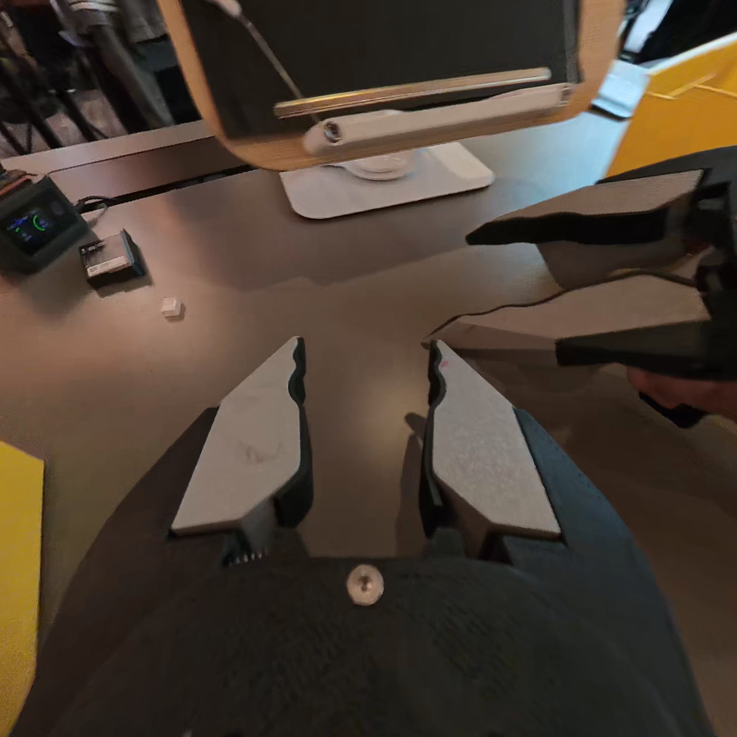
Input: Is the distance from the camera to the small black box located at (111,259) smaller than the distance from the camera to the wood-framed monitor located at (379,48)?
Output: No
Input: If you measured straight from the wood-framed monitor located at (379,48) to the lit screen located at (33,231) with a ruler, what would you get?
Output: Somewhere around 30.3 cm.
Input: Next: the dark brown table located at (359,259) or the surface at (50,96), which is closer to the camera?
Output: I'd say the dark brown table located at (359,259).
